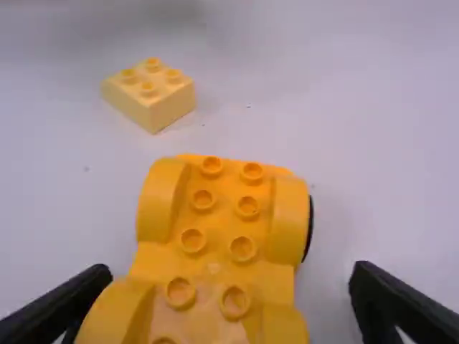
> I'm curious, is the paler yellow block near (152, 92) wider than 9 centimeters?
no
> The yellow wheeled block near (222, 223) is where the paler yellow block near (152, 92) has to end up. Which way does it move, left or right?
right
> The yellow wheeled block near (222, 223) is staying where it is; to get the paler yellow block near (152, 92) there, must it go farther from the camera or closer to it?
closer
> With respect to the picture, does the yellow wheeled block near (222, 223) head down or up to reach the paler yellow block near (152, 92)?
up
